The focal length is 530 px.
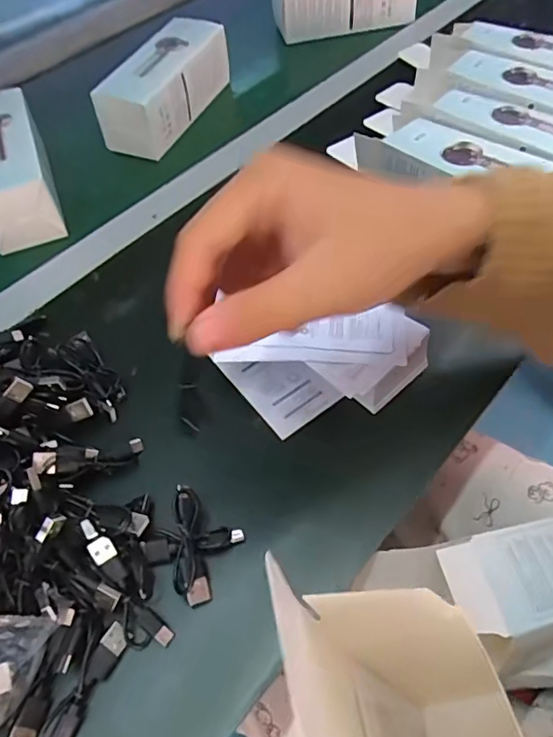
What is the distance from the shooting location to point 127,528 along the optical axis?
11.46 inches

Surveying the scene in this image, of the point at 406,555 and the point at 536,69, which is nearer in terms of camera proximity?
the point at 406,555

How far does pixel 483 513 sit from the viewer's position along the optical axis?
45.3 centimetres

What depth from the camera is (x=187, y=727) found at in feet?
0.856

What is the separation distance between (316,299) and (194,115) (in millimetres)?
434

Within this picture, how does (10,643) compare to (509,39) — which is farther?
(509,39)

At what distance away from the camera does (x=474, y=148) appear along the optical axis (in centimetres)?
41.3

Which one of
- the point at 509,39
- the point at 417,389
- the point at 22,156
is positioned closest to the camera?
the point at 417,389

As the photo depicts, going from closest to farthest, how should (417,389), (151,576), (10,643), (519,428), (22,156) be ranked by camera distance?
(10,643) < (151,576) < (417,389) < (22,156) < (519,428)

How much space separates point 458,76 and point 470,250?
1.063 ft

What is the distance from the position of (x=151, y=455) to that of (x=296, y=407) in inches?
3.93

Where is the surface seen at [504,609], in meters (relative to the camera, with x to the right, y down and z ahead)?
(0.132, 0.140, 0.310)

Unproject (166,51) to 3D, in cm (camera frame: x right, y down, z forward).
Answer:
(-11.0, -31.7, 53.3)

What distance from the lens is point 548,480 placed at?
46.1 centimetres

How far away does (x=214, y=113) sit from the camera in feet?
1.883

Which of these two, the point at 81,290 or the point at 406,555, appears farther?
the point at 81,290

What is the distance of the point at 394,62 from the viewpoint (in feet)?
1.858

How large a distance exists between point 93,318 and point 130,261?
2.45 inches

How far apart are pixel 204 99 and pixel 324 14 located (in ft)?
0.657

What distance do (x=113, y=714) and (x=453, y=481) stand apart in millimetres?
319

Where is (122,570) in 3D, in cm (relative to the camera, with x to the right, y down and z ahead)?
(-8.3, 10.9, 28.7)

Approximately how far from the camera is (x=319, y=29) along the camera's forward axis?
640 mm

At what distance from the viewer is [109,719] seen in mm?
261
